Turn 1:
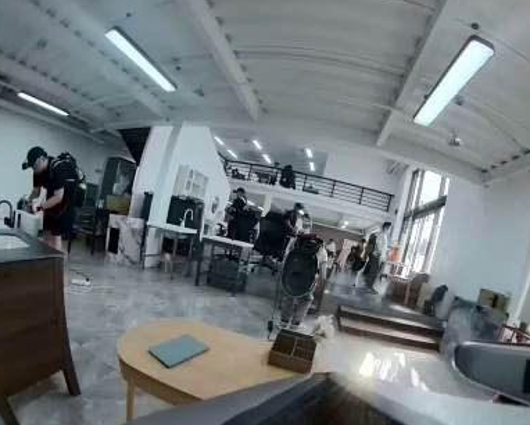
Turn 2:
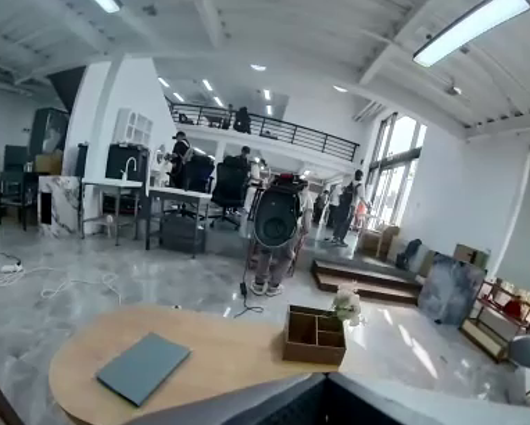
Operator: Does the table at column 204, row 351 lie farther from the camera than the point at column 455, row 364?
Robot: nope
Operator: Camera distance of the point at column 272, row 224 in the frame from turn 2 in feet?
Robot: about 5.3 feet
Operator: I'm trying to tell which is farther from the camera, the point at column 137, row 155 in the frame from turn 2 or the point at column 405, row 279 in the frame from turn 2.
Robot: the point at column 137, row 155 in the frame from turn 2
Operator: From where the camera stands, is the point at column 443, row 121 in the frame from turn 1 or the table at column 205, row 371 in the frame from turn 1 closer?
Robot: the table at column 205, row 371 in the frame from turn 1
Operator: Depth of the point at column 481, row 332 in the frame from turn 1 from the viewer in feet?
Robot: about 3.8 feet
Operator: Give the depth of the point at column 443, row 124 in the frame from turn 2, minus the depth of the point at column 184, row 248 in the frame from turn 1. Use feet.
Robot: -4.6 feet
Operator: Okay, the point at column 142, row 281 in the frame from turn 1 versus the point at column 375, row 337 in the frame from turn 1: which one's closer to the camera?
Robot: the point at column 375, row 337 in the frame from turn 1
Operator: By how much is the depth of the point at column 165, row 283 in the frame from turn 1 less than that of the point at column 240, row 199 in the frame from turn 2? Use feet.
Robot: 1.9 feet
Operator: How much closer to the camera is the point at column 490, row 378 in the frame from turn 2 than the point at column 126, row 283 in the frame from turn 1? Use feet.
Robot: 6.2 feet
